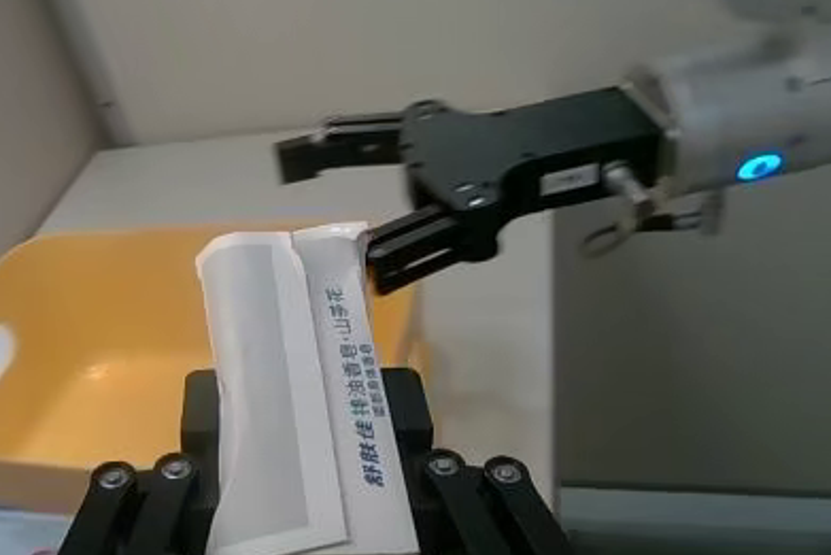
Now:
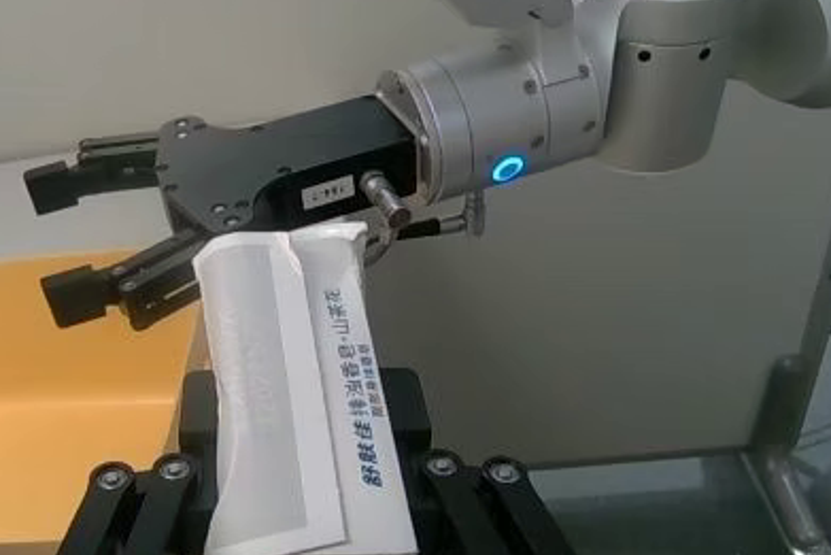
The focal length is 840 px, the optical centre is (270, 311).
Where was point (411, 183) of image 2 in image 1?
[653, 176]
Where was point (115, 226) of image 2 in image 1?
[319, 204]
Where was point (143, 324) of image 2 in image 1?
[386, 290]
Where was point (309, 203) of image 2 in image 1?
[547, 189]
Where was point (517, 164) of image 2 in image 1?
[769, 163]
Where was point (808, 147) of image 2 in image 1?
out of view
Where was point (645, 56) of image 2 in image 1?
out of view
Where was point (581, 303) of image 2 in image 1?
[798, 320]
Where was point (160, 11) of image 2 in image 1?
out of view
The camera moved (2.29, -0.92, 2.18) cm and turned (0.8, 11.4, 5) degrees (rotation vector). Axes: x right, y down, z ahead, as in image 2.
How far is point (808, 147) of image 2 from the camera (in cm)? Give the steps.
In image 1: out of view, so can't triangulate
Depth by eye ≈ 90.8 cm
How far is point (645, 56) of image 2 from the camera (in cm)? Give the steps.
In image 1: out of view, so can't triangulate
Depth by eye ≈ 30.5 cm
